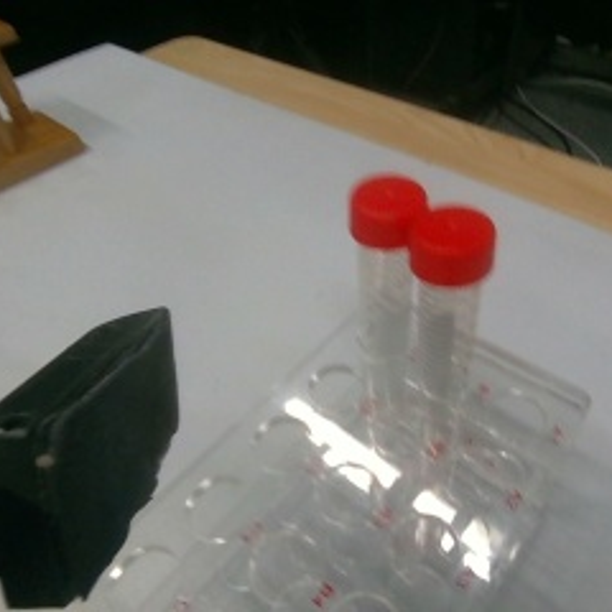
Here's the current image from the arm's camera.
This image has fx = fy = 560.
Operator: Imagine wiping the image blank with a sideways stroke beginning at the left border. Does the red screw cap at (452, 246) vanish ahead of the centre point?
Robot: no
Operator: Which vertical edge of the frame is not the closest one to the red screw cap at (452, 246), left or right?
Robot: left
